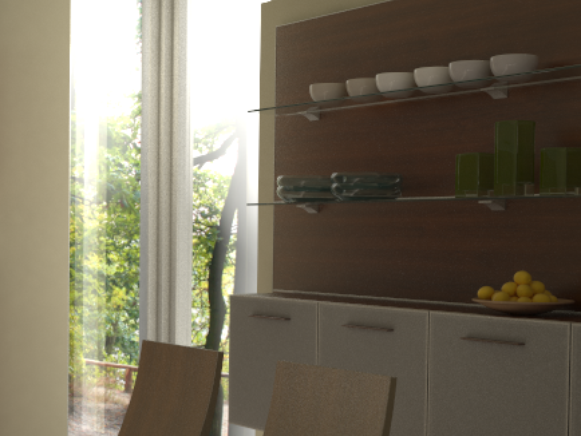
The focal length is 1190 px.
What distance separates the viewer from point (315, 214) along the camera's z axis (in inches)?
207

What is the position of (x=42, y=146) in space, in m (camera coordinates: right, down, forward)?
(-1.26, -0.36, 5.96)

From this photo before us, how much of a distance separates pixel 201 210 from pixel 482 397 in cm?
262

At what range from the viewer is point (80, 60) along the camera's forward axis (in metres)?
6.23

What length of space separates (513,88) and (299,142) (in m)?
1.26

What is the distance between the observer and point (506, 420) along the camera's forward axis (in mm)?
3905

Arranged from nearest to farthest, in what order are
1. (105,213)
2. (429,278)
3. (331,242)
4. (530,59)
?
(530,59) < (429,278) < (331,242) < (105,213)

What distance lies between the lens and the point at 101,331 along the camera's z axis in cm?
629

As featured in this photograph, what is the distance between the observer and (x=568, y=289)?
4155 millimetres

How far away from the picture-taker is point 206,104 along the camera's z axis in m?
6.25

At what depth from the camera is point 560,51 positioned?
4.21 m

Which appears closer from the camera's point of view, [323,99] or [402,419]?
[402,419]

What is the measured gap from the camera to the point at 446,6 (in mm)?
4654

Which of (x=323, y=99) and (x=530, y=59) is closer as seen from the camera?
(x=530, y=59)

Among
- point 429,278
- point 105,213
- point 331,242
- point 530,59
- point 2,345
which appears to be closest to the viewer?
point 530,59

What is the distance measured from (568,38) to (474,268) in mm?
905

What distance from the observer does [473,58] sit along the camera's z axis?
4536mm

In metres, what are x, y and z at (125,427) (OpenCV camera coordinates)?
(-0.43, 0.54, 3.03)

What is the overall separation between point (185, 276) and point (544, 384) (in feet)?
9.67

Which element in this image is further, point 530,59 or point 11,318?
point 11,318

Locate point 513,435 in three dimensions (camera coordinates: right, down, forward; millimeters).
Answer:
(721, 707, 3879)

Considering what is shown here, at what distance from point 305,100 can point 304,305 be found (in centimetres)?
104

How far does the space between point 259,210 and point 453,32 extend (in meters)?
1.46
